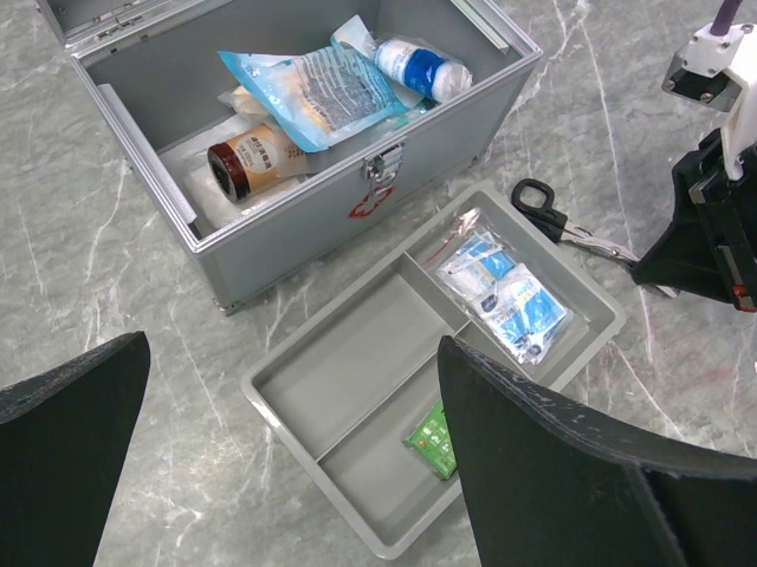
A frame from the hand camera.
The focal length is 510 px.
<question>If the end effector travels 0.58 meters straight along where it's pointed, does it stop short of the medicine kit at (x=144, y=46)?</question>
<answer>no</answer>
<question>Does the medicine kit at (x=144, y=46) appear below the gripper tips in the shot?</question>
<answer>no</answer>
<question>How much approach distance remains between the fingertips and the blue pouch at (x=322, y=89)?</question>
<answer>0.272 meters</answer>
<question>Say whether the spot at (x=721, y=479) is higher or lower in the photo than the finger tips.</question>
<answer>lower</answer>
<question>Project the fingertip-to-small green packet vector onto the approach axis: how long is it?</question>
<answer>0.052 meters</answer>
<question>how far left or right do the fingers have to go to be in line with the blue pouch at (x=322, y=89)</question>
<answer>right by 0.011 meters</answer>
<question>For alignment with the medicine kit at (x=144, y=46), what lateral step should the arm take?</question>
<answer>left by 0.106 meters</answer>
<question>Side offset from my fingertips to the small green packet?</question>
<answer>right by 0.081 meters</answer>
